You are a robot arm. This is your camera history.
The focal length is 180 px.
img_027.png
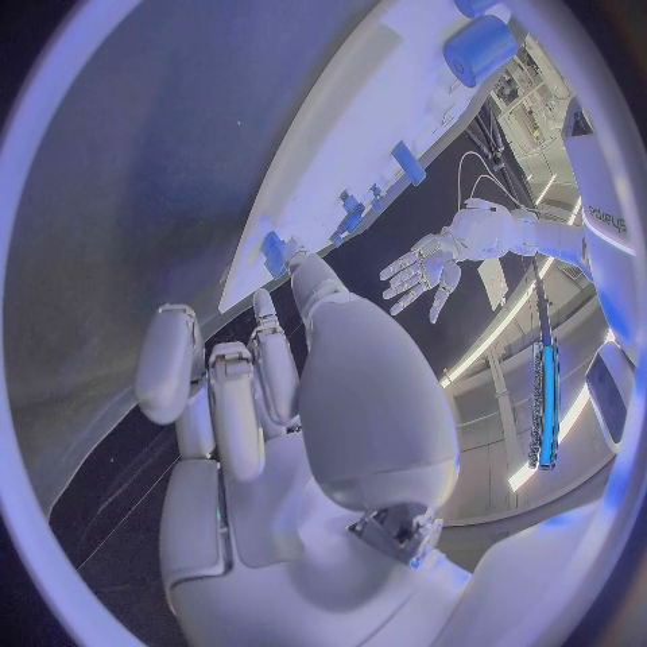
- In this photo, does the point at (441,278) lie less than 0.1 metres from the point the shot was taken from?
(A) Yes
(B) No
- B
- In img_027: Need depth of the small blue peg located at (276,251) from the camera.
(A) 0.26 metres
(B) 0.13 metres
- B
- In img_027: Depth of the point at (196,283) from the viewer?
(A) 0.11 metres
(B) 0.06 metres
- A
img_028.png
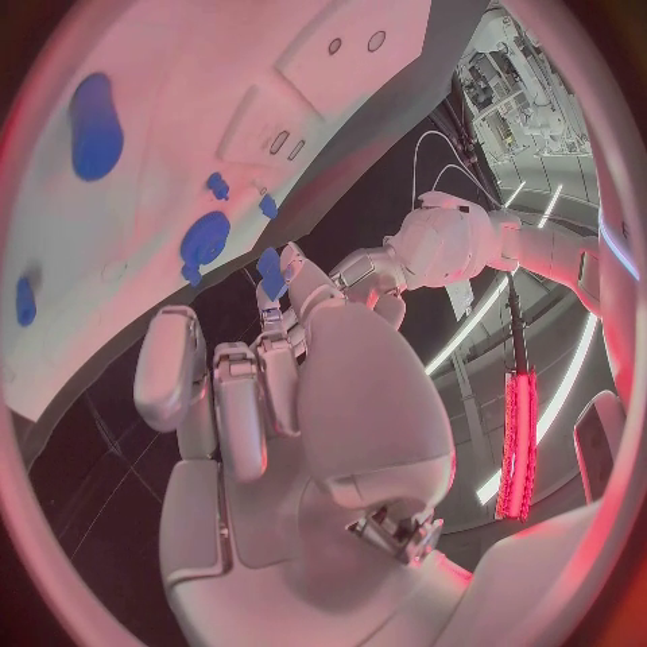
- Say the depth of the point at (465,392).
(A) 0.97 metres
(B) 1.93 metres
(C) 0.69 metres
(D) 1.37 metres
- B
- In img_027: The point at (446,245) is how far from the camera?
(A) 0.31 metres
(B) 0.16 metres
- A
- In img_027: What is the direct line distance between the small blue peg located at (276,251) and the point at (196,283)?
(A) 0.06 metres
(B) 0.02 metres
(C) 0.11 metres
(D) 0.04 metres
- A
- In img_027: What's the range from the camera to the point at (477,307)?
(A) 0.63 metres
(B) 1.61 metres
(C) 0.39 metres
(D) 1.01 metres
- D
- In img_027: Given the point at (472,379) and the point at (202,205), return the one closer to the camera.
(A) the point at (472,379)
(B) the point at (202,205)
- B
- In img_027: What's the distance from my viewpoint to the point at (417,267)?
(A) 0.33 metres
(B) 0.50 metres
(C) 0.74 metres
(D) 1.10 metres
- A
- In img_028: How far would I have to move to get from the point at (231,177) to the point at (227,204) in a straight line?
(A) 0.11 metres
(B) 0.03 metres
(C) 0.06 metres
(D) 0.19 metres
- B
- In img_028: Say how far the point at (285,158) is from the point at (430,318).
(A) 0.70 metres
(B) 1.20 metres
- B
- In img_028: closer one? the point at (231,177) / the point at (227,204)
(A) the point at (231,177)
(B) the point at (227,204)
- A
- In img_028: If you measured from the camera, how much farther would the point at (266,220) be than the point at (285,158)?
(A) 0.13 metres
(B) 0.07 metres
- A
